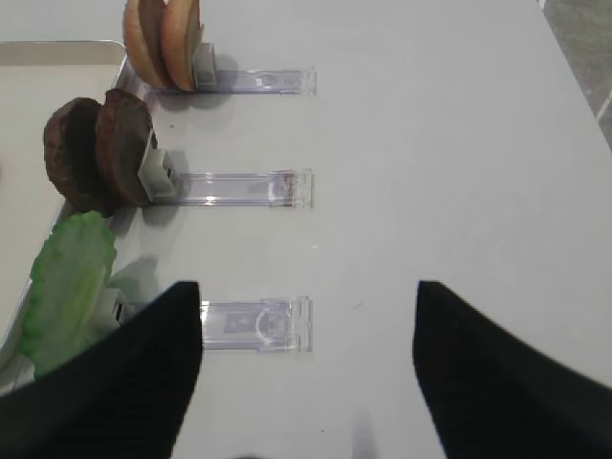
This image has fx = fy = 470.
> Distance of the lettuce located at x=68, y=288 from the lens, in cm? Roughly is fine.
26
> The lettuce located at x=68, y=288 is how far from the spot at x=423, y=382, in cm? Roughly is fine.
22
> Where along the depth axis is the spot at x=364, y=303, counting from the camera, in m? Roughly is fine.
0.35
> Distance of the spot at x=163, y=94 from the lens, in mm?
491
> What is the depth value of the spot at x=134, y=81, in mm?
490
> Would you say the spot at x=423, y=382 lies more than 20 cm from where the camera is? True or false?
False
